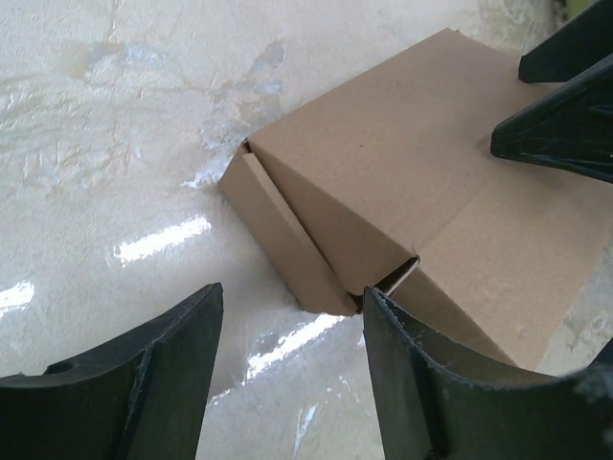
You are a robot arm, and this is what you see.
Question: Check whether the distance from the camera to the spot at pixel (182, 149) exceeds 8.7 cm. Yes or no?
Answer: Yes.

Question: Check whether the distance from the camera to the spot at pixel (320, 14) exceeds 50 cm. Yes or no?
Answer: No.

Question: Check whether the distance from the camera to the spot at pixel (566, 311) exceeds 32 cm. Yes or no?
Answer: No.

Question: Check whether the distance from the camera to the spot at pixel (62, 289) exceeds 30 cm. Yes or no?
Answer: No.

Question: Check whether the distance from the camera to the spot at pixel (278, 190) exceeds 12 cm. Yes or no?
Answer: Yes.

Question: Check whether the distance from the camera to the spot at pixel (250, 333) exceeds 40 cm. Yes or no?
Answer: No.

